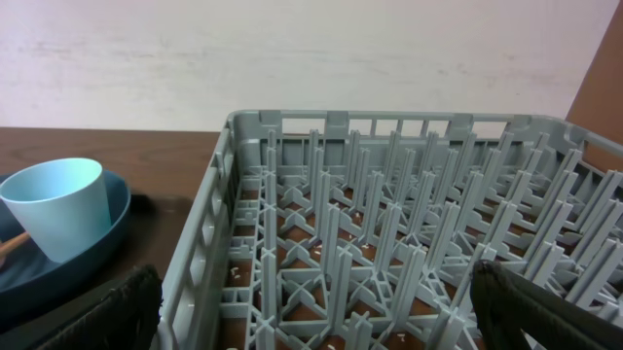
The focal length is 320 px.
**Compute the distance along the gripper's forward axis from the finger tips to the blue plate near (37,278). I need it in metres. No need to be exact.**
0.11 m

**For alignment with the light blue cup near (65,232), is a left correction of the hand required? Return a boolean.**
True

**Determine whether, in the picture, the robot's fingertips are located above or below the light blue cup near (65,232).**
Below

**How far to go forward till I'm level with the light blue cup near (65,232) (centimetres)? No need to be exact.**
16 cm

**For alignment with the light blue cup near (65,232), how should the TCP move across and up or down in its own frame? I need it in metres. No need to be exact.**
Left by 0.22 m, down by 0.09 m

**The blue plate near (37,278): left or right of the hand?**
Left

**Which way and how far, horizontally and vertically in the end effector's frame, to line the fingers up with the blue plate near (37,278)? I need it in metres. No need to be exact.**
Left by 0.21 m, down by 0.10 m

